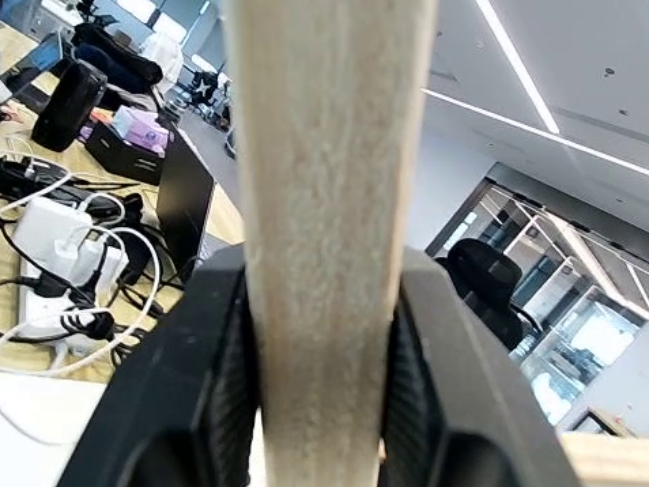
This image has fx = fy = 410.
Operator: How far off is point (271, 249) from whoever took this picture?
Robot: around 60 millimetres
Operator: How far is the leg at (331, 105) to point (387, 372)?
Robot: around 44 millimetres
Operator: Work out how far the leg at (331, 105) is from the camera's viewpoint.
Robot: around 53 millimetres
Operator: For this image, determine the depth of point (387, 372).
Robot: around 70 millimetres
